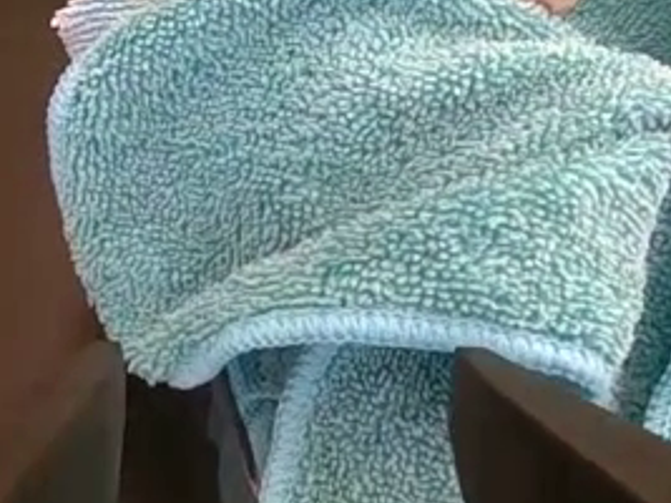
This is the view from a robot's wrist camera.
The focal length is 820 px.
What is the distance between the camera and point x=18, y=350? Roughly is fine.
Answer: 26 cm
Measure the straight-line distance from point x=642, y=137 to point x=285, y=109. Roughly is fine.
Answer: 7 cm
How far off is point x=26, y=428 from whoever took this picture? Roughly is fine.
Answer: 7 cm
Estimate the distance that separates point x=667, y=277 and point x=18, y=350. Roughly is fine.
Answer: 19 cm
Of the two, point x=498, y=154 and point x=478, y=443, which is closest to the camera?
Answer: Point x=478, y=443
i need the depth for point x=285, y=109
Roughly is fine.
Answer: 16 cm
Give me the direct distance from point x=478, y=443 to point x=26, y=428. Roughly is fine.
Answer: 5 cm
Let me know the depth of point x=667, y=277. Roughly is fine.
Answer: 17 cm
